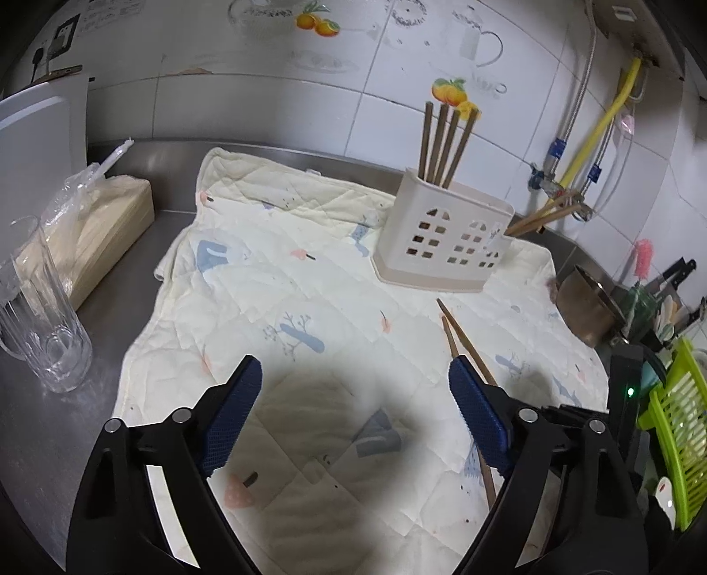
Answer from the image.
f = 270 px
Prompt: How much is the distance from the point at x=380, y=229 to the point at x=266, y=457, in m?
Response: 0.358 m.

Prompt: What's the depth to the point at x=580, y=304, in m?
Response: 0.389 m.

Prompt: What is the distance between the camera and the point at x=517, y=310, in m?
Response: 0.406 m.

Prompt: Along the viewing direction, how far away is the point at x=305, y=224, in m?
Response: 0.394 m.

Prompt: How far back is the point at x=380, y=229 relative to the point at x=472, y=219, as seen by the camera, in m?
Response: 0.120 m.

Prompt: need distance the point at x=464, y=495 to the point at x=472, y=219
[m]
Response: 0.298 m.

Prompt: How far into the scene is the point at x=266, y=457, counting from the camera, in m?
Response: 0.156 m.

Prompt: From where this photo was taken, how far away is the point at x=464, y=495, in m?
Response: 0.161 m.

